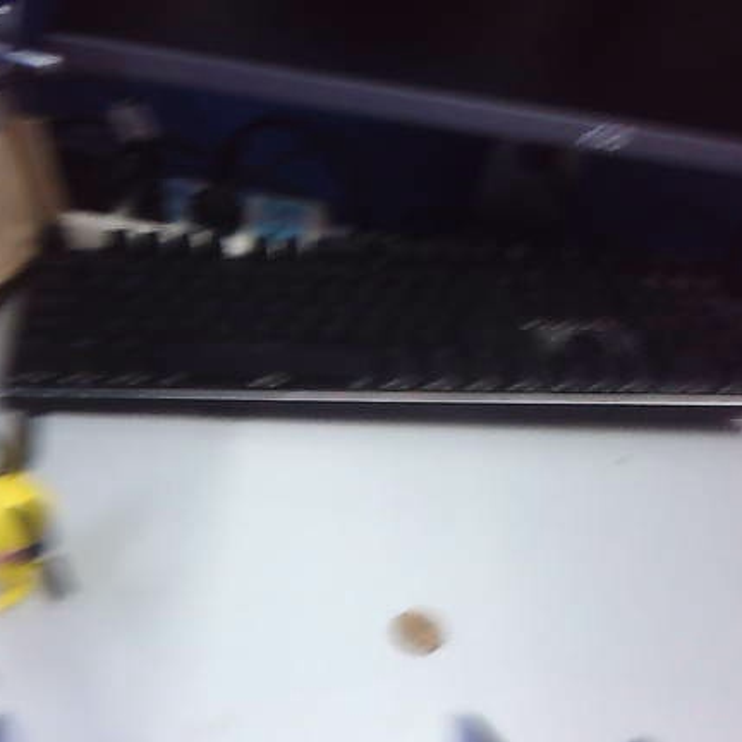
> If the camera image is displayed rotated a half-turn, which side, left or right, would the coin at pixel (418, 632) be on relative to the doll?
Left.
> To help someone find the coin at pixel (418, 632), should I tell them to look left of the doll in the image?
No.
